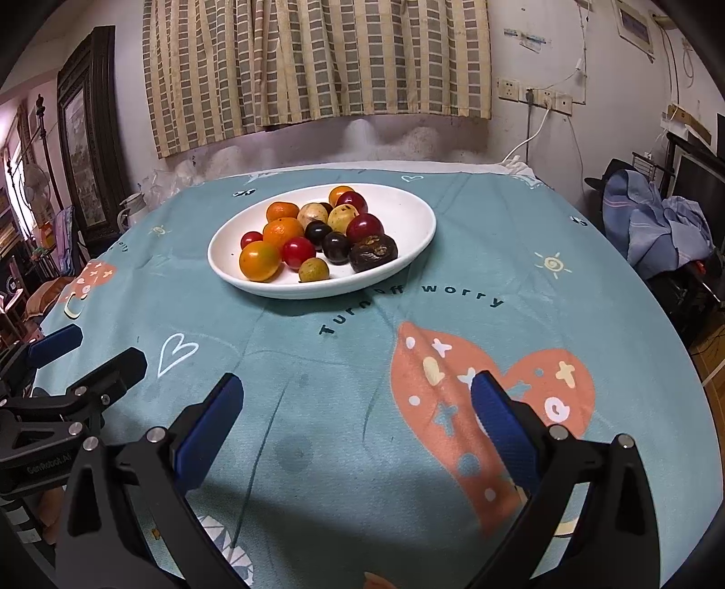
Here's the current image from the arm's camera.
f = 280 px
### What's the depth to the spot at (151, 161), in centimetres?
106.4 cm.

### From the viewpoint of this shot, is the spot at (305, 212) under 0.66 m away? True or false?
true

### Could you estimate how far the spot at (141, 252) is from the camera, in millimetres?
It's about 353 mm away.

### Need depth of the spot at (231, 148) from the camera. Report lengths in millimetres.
The depth is 1022 mm.

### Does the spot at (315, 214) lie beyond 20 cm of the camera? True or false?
true

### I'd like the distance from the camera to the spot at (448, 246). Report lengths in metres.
0.289 m.

